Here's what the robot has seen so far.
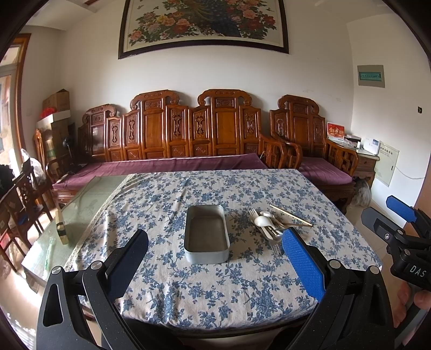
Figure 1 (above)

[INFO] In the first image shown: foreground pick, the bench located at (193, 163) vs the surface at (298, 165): the surface at (298, 165)
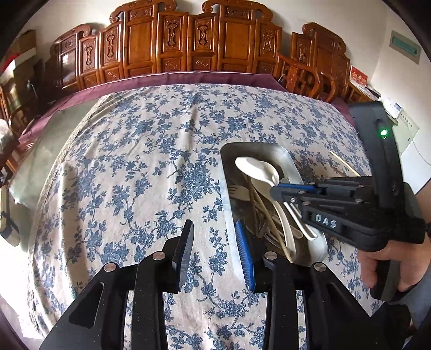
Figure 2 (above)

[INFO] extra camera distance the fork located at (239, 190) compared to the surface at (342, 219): 0.5 feet
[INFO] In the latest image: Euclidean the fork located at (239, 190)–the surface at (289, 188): 0.3 feet
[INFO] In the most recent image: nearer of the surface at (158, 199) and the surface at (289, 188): the surface at (289, 188)
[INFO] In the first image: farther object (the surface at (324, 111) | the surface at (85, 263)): the surface at (324, 111)
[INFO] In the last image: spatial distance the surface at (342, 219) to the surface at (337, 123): 2.1 feet
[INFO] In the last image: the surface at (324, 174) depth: 1.1 feet
